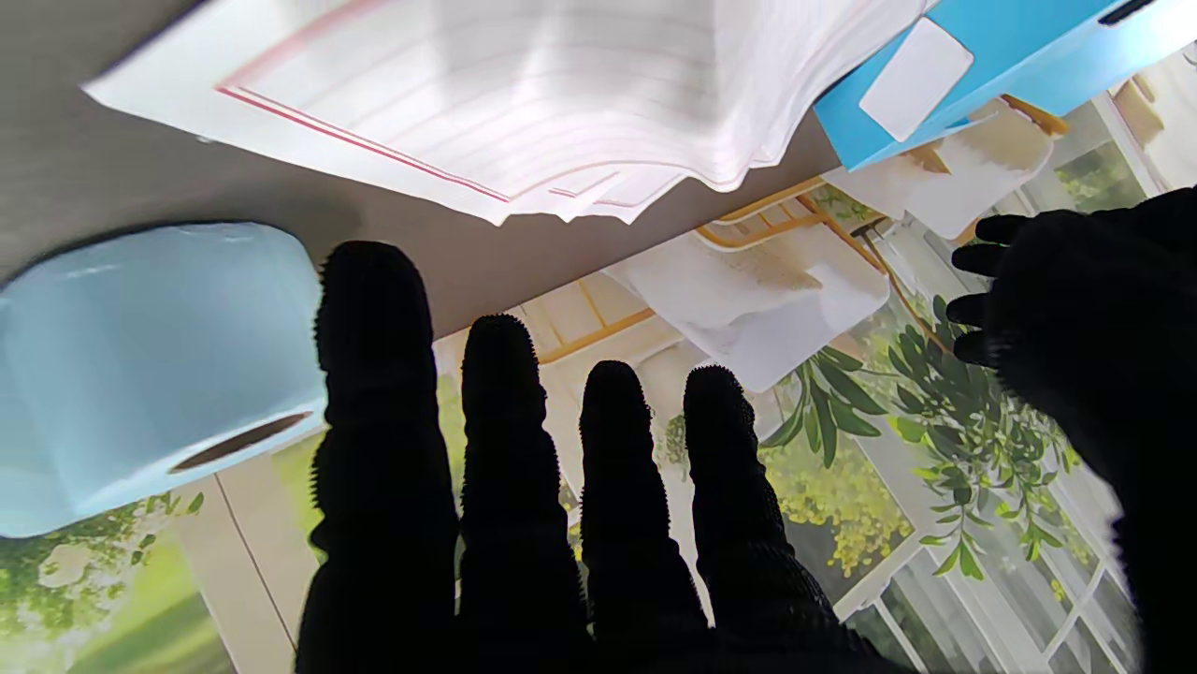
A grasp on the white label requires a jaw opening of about 0.042 m.
